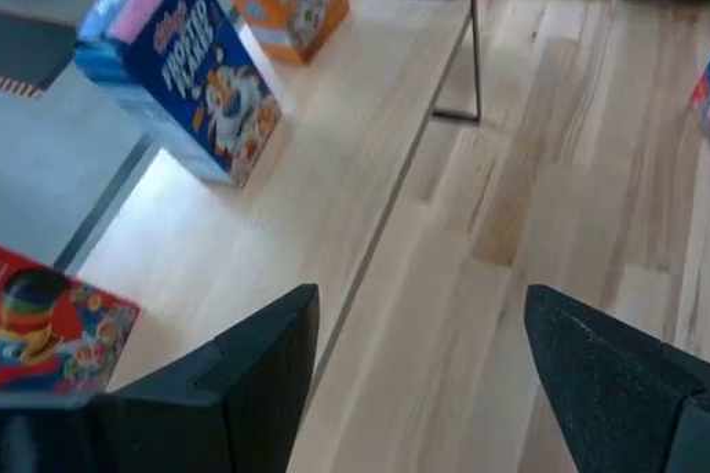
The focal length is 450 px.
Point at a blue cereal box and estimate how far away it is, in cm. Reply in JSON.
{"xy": [161, 54], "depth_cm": 22.9}
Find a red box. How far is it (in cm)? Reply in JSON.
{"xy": [36, 327], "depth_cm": 22.1}
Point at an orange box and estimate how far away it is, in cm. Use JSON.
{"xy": [291, 6], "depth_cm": 31.8}
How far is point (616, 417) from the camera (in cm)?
7.1
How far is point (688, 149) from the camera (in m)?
0.412
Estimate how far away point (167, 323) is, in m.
0.276
